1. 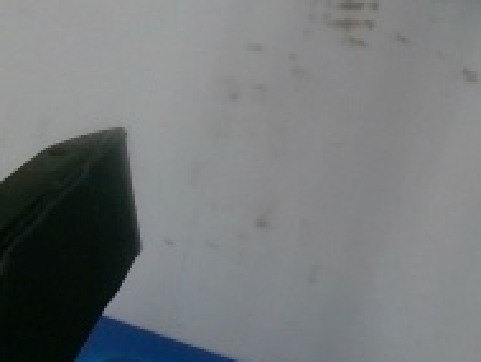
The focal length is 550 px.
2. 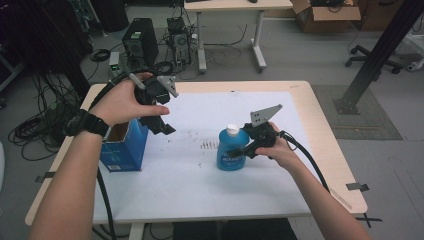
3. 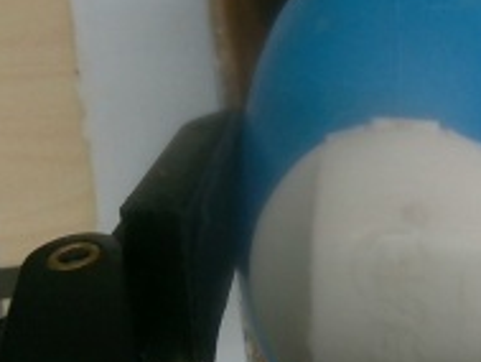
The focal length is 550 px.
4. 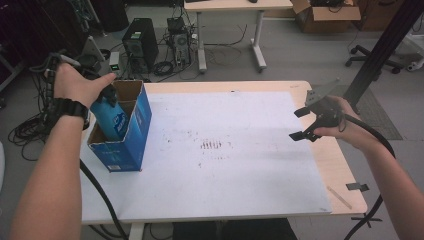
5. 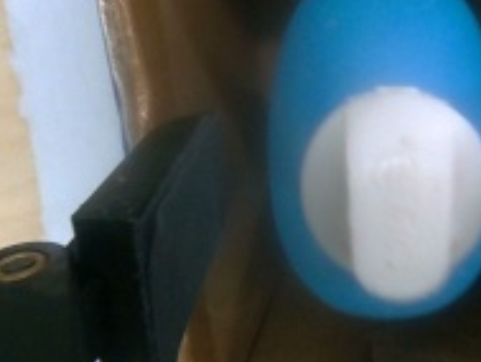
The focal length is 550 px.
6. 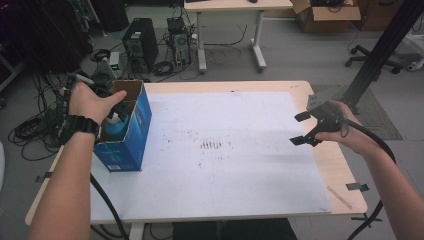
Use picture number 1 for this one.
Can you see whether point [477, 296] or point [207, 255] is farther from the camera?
point [207, 255]
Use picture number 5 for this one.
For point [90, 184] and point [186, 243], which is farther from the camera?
point [90, 184]
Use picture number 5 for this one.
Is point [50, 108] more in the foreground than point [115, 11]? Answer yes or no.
no
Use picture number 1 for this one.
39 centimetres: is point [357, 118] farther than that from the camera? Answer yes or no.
no
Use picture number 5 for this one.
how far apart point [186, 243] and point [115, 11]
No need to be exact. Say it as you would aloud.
six centimetres
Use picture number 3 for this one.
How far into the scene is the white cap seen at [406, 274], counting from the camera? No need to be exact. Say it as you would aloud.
six centimetres
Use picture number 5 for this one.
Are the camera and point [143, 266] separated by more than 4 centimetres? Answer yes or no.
yes
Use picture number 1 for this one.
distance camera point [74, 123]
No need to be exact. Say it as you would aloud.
thirty-six centimetres
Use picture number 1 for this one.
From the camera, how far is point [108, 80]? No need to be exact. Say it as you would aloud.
thirty-six centimetres
